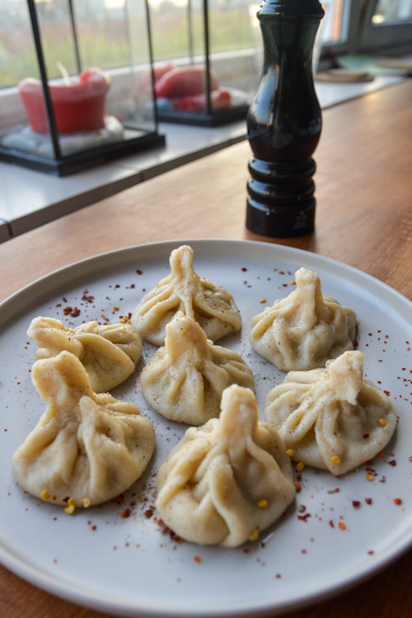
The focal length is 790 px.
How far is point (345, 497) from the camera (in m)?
0.365
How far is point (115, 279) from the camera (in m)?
0.498
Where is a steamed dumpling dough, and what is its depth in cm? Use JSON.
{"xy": [226, 476], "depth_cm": 36.1}
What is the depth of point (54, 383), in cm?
37.5
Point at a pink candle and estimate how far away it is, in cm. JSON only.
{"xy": [67, 103], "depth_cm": 75.8}
